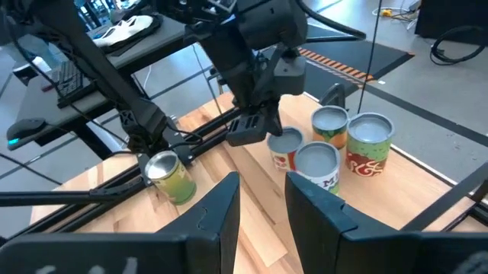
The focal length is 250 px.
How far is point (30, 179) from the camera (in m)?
2.197
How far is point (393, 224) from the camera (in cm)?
34.8
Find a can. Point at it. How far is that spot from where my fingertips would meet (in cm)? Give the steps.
Where the fingertips would meet: at (265, 181), depth ≈ 10.9 cm
Can: at (370, 126), depth ≈ 37.7 cm
Forward = object depth − fingertip depth = 37.7 − 10.9 = 26.8 cm
Right of the fingertips ≈ 18.6 cm
Down from the fingertips ≈ -3.7 cm
Distance = √(forward² + right² + down²) = √(26.8² + 18.6² + (-3.7)²) = 32.8 cm
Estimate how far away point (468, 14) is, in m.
1.787
